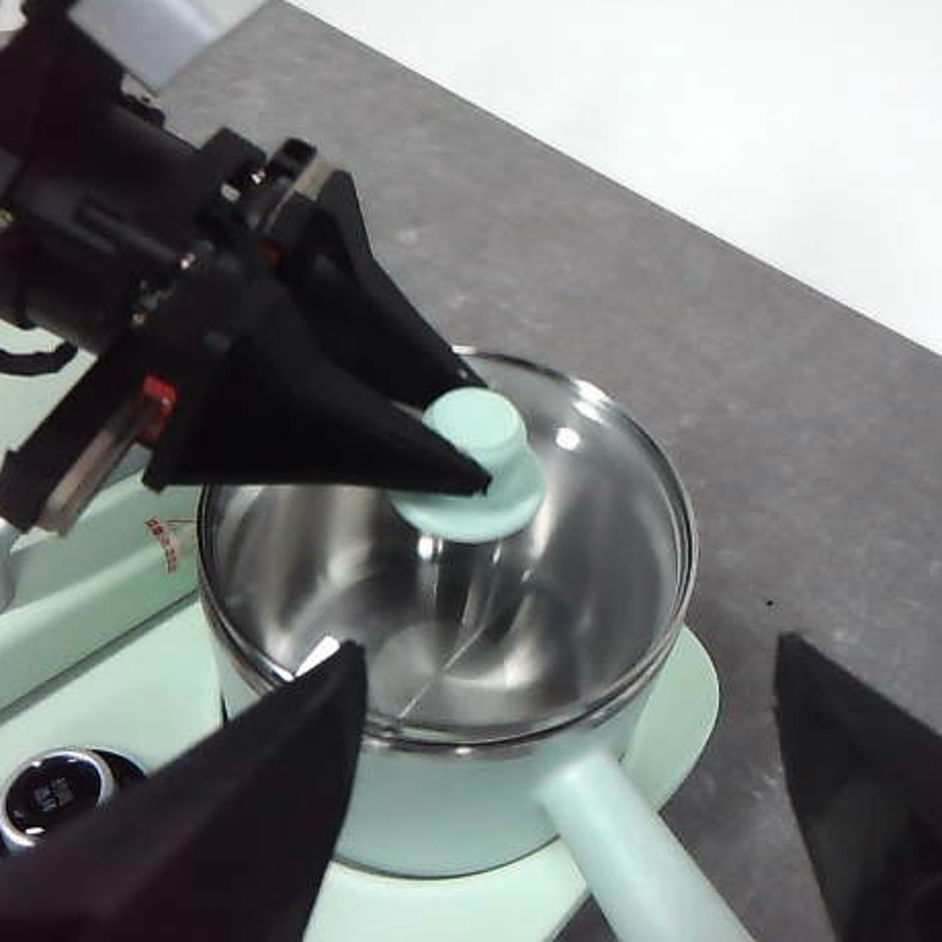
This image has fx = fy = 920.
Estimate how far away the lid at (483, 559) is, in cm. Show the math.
Actual span ≈ 15.5 cm
Opposite edges: (258, 683), (664, 461)
Span in pixels = sqrt((664 - 258)^2 + (683 - 461)^2) = 463 px
Distance from the camera = focal length * actual span / span in pixels = 920 * 15.5 / 463 = 30.8 cm
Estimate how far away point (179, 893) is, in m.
0.075
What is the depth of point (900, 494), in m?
0.565
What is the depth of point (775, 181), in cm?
70.9
